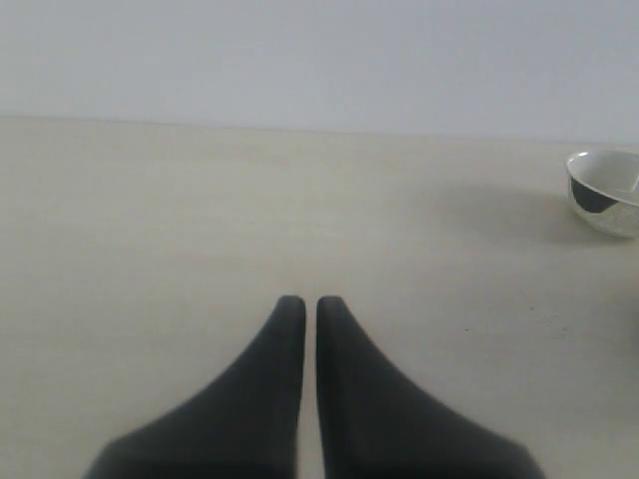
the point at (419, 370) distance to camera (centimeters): 33.6
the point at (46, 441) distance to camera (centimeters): 29.2
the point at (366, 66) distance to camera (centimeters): 63.7
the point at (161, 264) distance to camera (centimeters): 42.6
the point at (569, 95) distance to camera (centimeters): 65.0
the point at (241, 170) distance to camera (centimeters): 58.2
